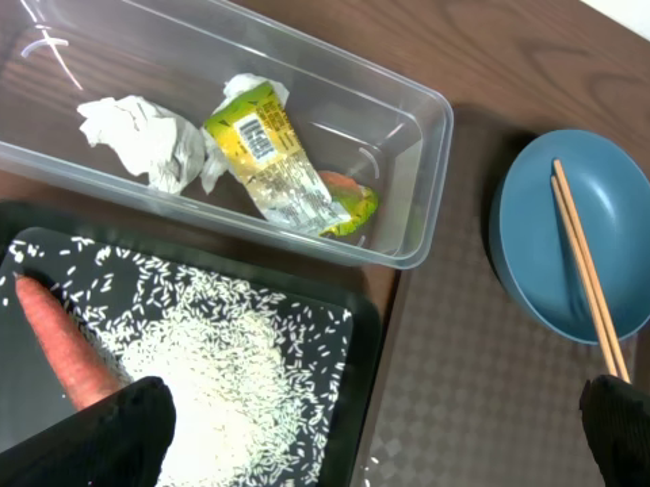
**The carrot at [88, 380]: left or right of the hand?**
left

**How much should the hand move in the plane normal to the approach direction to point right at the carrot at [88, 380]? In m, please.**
0.182 m left; 0.128 m down

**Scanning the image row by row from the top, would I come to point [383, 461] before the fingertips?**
no

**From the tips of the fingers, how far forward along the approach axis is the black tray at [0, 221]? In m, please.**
0.198 m

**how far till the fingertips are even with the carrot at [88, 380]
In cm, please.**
14.0 cm

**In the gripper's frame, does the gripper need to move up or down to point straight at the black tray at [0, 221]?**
down

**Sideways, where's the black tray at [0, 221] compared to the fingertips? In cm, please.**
25.2 cm left

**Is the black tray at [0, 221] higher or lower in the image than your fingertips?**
higher

